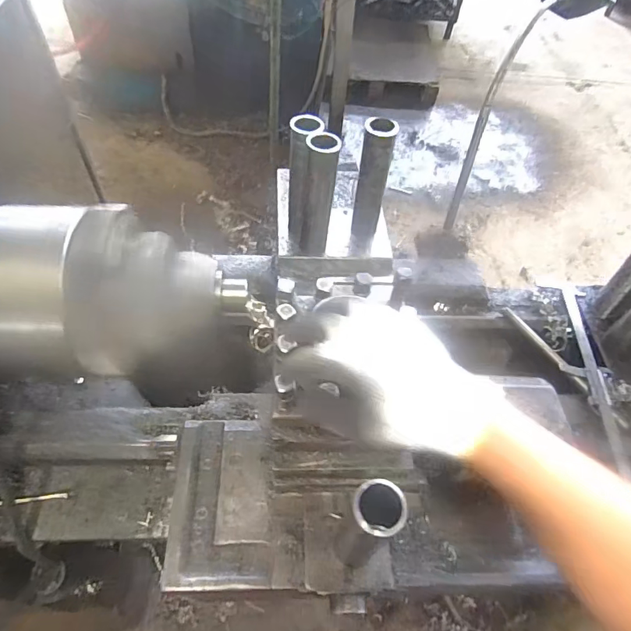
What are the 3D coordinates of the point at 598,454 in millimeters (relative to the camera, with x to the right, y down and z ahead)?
(409, 201, 667)

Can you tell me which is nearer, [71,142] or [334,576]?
[334,576]

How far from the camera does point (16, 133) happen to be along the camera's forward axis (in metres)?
0.736

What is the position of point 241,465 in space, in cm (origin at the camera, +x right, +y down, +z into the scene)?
(-9.4, 19.1, 58.7)

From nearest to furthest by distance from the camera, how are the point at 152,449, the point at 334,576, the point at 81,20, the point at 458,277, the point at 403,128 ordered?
the point at 334,576, the point at 152,449, the point at 458,277, the point at 81,20, the point at 403,128

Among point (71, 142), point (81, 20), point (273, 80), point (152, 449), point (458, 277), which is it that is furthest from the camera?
point (81, 20)

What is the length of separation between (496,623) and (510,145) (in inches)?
87.46

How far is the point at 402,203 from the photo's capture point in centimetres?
224.2

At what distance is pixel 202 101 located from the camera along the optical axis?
228.9 centimetres

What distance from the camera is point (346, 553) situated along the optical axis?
0.516m

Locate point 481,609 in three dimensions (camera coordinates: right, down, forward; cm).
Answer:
(44.4, 78.9, 123.8)

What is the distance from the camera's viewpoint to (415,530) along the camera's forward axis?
55.3 centimetres

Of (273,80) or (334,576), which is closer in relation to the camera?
(334,576)

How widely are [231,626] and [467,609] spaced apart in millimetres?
633

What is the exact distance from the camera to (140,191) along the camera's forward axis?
2.103 metres

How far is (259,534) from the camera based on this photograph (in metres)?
0.543

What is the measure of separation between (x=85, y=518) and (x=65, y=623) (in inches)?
30.82

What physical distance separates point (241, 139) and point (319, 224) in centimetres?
176.9

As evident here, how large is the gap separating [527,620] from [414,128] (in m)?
2.280

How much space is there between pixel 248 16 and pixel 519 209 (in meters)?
1.483

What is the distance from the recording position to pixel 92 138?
2178 mm

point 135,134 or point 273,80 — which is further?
point 135,134

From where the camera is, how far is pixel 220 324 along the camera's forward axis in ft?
1.834
